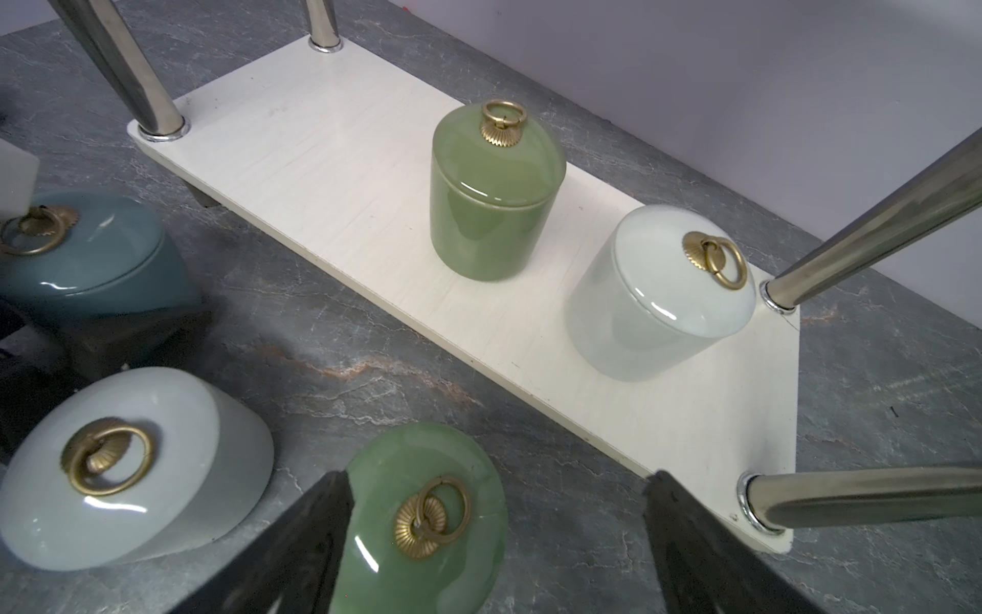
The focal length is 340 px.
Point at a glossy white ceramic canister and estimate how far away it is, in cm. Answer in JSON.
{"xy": [656, 301], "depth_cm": 15.7}
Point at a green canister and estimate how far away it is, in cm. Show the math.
Position in the image: (499, 158)
Edge pixels: (431, 188), (557, 192)
Size in the image = √((557 - 431)² + (192 - 188)²) = 126 px
True size ≈ 6.8 cm
Depth = focal length × true size / size in the image = 340 × 6.8 / 126 = 18.3 cm
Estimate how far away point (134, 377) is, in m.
0.16
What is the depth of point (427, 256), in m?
0.24
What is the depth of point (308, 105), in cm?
28.7
